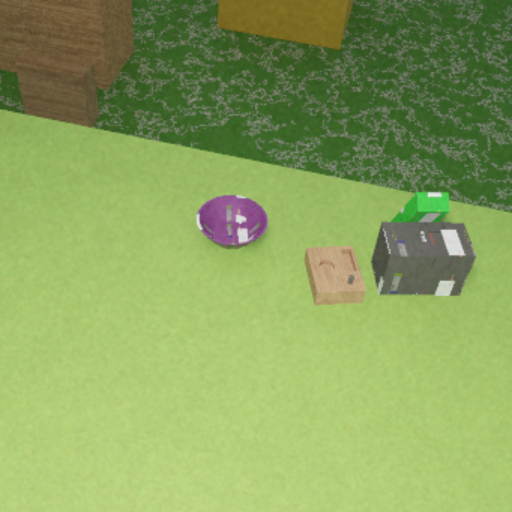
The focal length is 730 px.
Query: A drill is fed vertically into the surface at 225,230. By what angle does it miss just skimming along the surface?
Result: Approx. 89°
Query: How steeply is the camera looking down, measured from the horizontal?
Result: Approx. 47°
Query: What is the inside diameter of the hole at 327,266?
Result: Approx. 0.8 inches
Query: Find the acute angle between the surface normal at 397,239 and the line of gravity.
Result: Approx. 0°
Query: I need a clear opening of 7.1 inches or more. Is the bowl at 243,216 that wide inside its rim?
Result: No
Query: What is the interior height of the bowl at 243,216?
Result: Approx. 1.2 inches
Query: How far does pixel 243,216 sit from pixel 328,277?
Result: Approx. 6.5 inches
